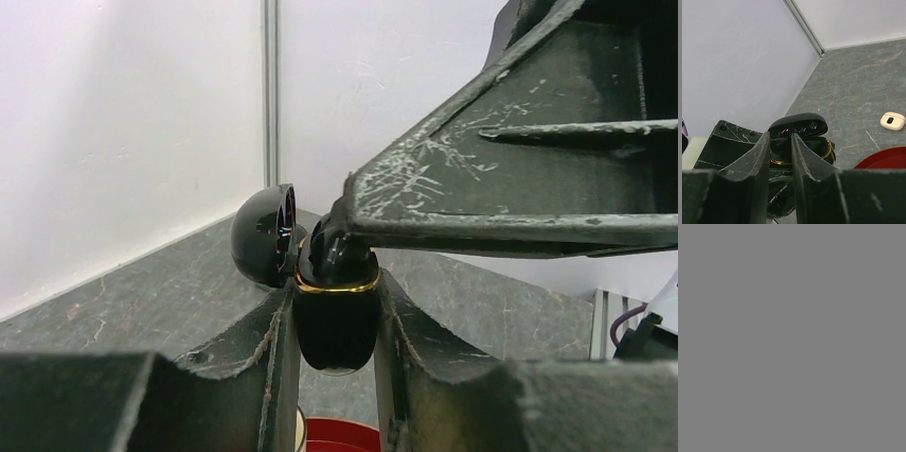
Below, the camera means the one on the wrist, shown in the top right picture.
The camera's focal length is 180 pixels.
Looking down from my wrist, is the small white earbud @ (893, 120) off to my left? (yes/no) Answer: No
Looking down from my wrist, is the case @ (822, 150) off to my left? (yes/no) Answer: No
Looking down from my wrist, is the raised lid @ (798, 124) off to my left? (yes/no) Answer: No
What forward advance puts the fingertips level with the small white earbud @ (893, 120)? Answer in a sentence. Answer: The axial distance from the jaws to the small white earbud @ (893, 120) is 19.0 cm.
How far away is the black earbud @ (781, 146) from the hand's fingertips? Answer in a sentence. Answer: The distance separating the black earbud @ (781, 146) from the fingertips is 0.7 cm.
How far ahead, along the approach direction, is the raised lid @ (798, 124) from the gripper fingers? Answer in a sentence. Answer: The remaining forward travel before the fingers are even with the raised lid @ (798, 124) is 1.0 cm.
